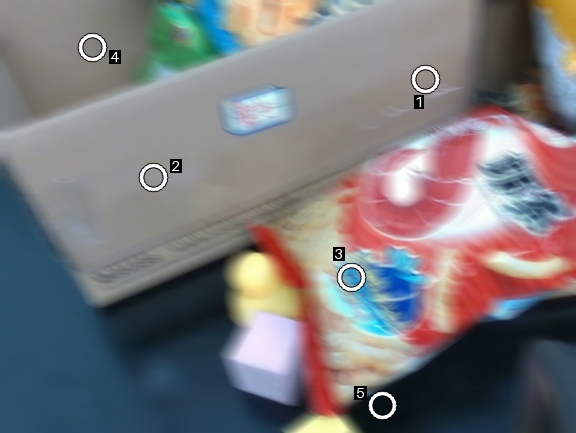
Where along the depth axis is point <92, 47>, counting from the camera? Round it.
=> Approximately 59 cm.
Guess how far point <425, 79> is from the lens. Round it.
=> That's 46 cm.
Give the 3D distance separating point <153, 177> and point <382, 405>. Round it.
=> Looks like 19 cm.
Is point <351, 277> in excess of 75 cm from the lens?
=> No
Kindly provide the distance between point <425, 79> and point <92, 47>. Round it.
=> It's about 30 cm.
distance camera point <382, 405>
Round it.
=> It's 40 cm away.
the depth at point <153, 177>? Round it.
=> Point <153, 177> sits about 42 cm away.
